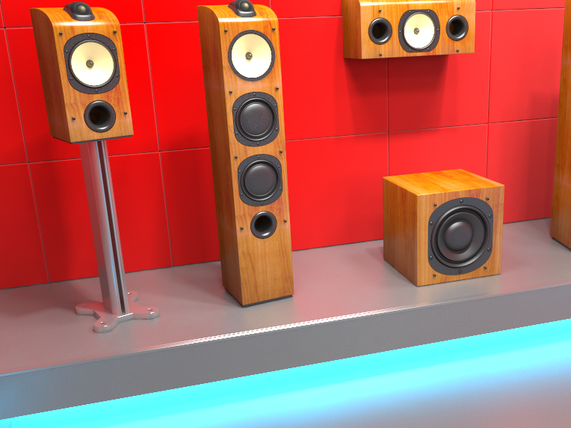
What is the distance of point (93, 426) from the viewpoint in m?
2.16

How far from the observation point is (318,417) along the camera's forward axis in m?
2.11

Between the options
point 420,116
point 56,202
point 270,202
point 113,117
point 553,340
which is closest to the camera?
point 113,117

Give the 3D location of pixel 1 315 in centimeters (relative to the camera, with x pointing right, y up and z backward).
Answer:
(-103, -37, -247)

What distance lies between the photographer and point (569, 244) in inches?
109

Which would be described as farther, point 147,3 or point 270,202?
point 147,3

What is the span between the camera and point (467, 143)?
121 inches

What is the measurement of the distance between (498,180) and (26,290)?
7.09ft

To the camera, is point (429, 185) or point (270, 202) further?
point (429, 185)

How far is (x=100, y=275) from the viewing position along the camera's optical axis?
239cm

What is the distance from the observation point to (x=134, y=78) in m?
2.66

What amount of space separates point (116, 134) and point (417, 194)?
3.48 feet

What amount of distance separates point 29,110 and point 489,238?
6.00ft

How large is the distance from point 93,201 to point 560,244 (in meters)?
1.96

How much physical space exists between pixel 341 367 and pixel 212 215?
880mm

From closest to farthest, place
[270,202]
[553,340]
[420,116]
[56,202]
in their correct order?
[270,202] < [553,340] < [56,202] < [420,116]

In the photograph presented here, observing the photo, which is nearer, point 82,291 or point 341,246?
point 82,291

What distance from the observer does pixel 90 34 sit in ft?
6.82

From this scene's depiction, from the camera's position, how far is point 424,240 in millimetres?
2443

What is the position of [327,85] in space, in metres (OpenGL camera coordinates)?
(0.18, 0.55, -2.85)

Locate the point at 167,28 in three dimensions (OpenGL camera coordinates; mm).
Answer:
(-459, 721, -2646)

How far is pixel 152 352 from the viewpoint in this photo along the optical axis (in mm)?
2113

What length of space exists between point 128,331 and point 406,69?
5.29 ft
